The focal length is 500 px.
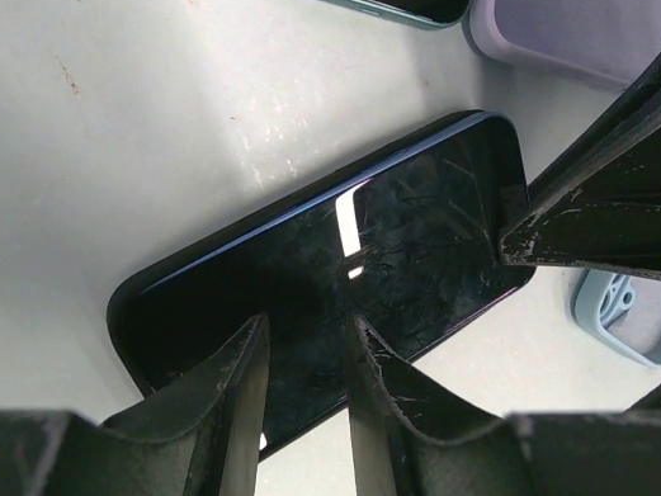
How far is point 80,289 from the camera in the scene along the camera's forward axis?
140mm

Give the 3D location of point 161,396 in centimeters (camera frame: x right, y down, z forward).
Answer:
(-3.0, 2.6, 8.5)

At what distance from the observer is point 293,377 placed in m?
0.163

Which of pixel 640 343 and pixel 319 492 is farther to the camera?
pixel 640 343

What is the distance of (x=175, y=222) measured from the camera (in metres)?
0.148

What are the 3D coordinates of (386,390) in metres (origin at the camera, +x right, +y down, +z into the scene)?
(0.010, 0.025, 0.088)

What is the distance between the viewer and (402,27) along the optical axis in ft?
0.562

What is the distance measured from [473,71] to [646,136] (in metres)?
0.068

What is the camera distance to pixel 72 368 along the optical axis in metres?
0.142

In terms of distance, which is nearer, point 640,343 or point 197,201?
point 197,201

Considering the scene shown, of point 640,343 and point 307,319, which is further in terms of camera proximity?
point 640,343

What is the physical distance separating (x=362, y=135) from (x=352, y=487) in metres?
0.137

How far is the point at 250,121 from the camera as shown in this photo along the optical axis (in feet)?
0.503

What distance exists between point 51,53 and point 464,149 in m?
0.128

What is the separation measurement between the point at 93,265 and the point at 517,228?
0.138m

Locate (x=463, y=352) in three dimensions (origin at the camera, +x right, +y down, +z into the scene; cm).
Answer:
(5.5, 4.3, 21.1)

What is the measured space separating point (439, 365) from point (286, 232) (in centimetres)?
9.6

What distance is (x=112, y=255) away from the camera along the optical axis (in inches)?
5.58

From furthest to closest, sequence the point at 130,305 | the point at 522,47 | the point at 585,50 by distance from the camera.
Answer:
1. the point at 585,50
2. the point at 522,47
3. the point at 130,305

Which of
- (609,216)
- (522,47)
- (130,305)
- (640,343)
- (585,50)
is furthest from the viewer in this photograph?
(640,343)

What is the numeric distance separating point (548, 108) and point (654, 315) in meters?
0.137

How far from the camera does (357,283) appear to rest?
0.166 metres

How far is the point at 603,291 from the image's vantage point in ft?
0.762
